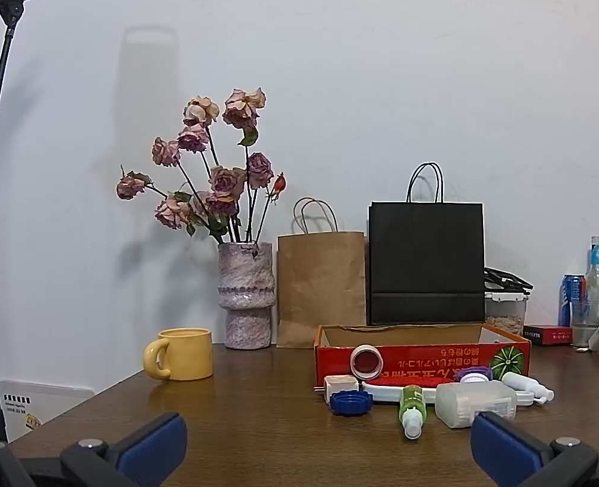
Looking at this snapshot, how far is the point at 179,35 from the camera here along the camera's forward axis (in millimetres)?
1178

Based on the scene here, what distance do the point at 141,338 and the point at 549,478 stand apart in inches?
47.16

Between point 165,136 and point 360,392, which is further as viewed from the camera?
point 165,136

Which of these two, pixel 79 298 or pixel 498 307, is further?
pixel 79 298

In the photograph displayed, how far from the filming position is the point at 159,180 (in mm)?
1156

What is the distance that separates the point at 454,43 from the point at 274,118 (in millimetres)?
526

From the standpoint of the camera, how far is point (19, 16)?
35.08 inches

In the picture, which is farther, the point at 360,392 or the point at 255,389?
the point at 255,389

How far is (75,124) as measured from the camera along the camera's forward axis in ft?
3.964

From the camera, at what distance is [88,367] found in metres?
1.164

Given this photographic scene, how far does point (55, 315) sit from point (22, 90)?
77.3 centimetres

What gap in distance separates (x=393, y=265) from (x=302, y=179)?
1.051 ft

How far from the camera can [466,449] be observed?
1.295ft

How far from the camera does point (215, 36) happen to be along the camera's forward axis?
1161 mm

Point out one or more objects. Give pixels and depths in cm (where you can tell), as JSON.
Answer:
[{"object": "brown bag", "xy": [321, 279], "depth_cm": 102.3}, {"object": "green spray bottle", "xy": [411, 407], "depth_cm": 47.0}, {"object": "clear plastic case", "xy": [476, 404]}, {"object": "red-and-white tape roll", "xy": [366, 362], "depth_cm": 60.7}, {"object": "blue cap", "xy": [350, 402], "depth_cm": 52.3}, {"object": "black bag", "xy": [424, 264], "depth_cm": 94.9}]

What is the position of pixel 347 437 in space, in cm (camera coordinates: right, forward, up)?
(5.1, 45.4, -21.1)

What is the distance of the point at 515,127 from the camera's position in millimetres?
1042

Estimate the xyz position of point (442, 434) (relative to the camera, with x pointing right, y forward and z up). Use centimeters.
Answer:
(15.7, 44.1, -20.8)
